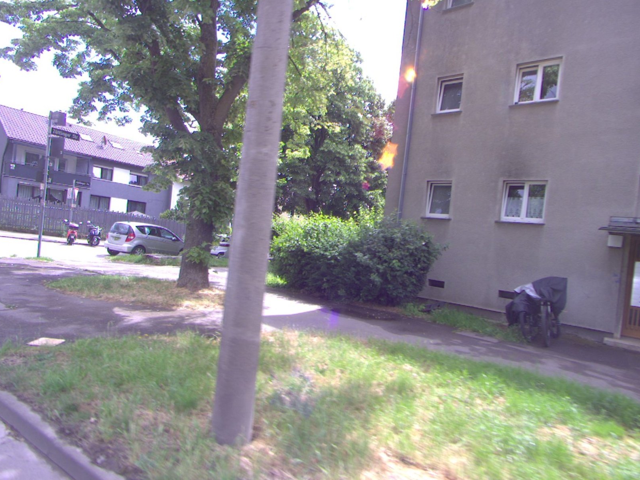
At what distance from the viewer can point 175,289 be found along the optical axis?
790 centimetres

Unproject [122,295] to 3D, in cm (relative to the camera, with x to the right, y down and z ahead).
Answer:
(-340, 93, 702)

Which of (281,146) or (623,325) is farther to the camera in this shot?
(623,325)

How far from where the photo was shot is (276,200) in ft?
8.41

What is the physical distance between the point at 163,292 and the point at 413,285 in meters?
5.37

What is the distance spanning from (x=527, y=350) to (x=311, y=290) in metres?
5.58

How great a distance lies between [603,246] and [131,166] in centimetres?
3911

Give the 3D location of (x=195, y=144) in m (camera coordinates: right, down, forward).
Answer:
(-2.28, -1.69, 7.48)

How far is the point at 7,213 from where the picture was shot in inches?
940

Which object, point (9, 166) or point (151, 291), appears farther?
point (9, 166)

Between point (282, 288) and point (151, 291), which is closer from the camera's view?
point (151, 291)

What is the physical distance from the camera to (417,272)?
351 inches

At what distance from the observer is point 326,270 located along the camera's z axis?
31.5 ft

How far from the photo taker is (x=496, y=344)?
22.2 ft

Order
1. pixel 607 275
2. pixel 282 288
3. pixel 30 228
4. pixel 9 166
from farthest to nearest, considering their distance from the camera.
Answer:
1. pixel 9 166
2. pixel 30 228
3. pixel 282 288
4. pixel 607 275

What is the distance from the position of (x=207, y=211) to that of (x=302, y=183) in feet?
57.5

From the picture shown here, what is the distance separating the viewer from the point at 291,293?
10.8 metres

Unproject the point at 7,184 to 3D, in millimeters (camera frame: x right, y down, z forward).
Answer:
(-23245, -3947, 30955)

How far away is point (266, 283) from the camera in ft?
8.56

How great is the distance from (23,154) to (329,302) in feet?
110

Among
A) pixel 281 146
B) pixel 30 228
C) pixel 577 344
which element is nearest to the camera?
pixel 281 146

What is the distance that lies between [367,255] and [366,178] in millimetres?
15393

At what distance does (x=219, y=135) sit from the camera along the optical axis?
26.9 ft
